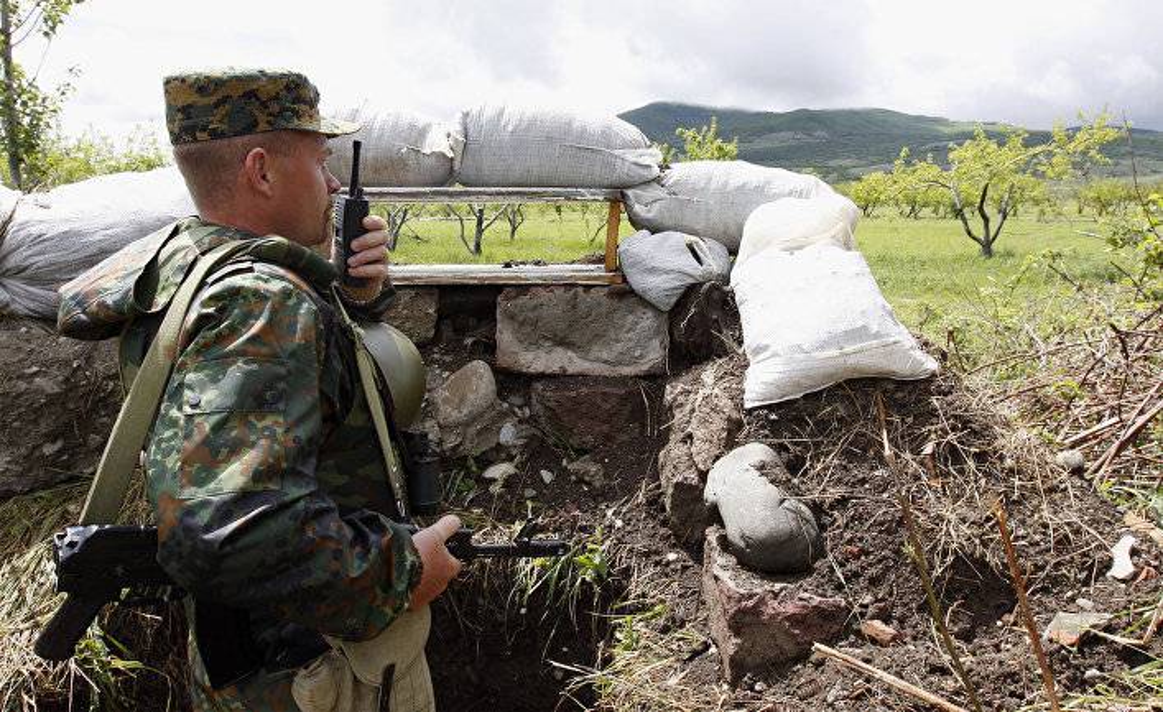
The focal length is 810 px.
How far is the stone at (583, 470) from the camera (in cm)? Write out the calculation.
Edge pixels: (568, 461), (603, 486)
Real size ≈ 19.3 cm
Size in the image = √((603 − 568)² + (486 − 461)²) = 43 px
Distance from the camera = focal length × real size ÷ size in the image = 810 × 19.3 ÷ 43 = 363.6 cm
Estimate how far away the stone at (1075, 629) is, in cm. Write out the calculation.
Edge pixels: (1043, 635), (1112, 616)
Real size ≈ 19.5 cm
Size in the image = √((1112 − 1043)² + (635 − 616)²) = 72 px
Distance from the camera = focal length × real size ÷ size in the image = 810 × 19.5 ÷ 72 = 219.4 cm
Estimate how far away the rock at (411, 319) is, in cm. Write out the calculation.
Edge pixels: (418, 287), (418, 344)
Real size ≈ 26.9 cm
Size in the image = 344 − 287 = 57 px
Distance from the camera = focal length × real size ÷ size in the image = 810 × 26.9 ÷ 57 = 382.3 cm
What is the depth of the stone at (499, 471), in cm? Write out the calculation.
Edge pixels: (482, 477), (516, 467)
Real size ≈ 15.7 cm
Size in the image = √((516 − 482)² + (477 − 467)²) = 35 px
Distance from the camera = focal length × real size ÷ size in the image = 810 × 15.7 ÷ 35 = 363.3 cm
